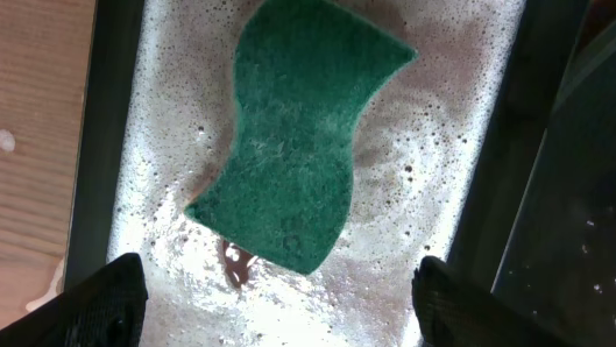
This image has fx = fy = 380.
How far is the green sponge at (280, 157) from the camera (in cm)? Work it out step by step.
True size ≈ 11.2 cm
Opposite edges: (242, 249), (343, 9)
Size in the image = sqrt((343 - 242)^2 + (249 - 9)^2) = 260 px
Depth = focal length * true size / size in the image = 380 * 11.2 / 260 = 16.4 cm
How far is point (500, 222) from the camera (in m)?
0.180
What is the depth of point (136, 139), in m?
0.187
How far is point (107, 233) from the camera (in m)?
0.194
